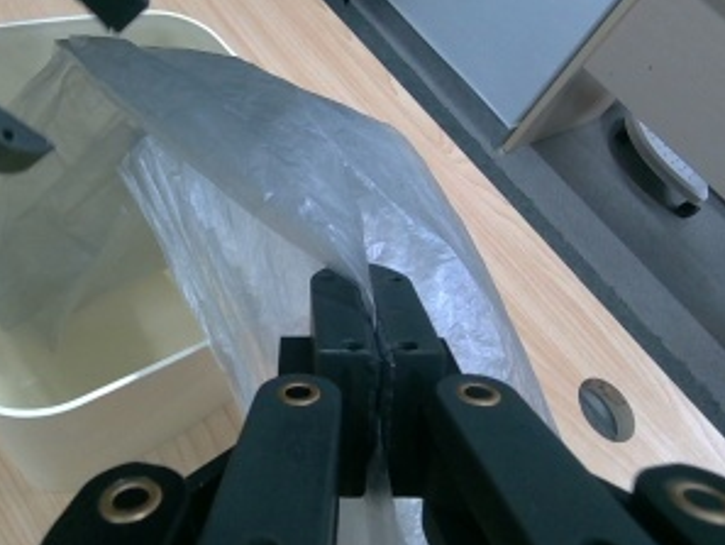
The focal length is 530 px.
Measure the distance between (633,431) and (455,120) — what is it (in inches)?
53.67

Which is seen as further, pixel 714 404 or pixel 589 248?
pixel 589 248

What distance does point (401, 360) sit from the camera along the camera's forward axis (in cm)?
7.6

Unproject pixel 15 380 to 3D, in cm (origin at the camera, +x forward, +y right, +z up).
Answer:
(25.8, -18.0, -5.6)

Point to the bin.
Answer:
[74, 409]

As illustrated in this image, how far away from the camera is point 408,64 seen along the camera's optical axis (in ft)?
5.65

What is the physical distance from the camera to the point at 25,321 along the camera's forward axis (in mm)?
269

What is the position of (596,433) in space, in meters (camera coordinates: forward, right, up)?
(0.401, 0.168, -0.117)

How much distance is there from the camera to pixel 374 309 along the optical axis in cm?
9.2

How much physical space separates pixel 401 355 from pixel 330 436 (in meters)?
0.02

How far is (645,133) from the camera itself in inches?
72.53

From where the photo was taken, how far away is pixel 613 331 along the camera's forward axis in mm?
470

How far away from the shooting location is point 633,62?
4.433 ft

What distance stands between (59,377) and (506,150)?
1.55m

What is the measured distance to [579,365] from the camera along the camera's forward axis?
0.43m

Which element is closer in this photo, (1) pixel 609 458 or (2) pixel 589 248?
(1) pixel 609 458

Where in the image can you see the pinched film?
(281, 152)

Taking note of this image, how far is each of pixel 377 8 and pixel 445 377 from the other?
1898 millimetres

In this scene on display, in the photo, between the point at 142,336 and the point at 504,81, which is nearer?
the point at 142,336
